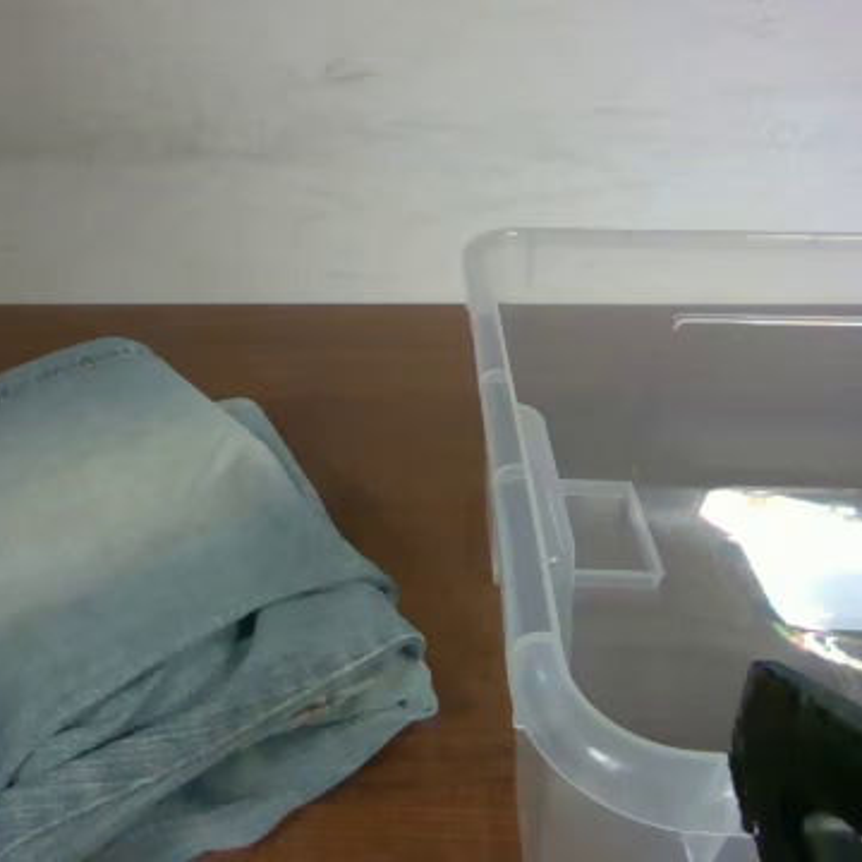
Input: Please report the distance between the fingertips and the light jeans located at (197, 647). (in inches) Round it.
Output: 7 inches
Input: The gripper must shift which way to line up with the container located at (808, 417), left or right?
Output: right
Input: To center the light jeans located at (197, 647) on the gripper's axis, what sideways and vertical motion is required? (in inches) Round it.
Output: left 2 inches, down 4 inches
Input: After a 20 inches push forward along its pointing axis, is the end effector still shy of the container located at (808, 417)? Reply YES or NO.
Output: NO
